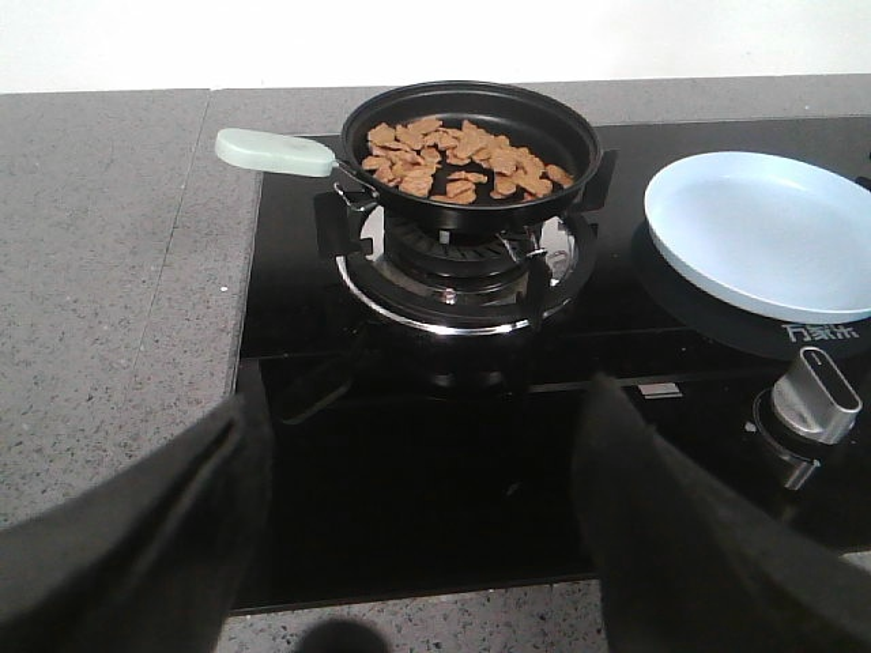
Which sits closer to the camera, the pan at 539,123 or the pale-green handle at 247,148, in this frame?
The pale-green handle.
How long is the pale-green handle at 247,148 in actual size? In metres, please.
0.063 metres.
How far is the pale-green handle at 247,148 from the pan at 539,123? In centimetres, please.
21.2 centimetres.
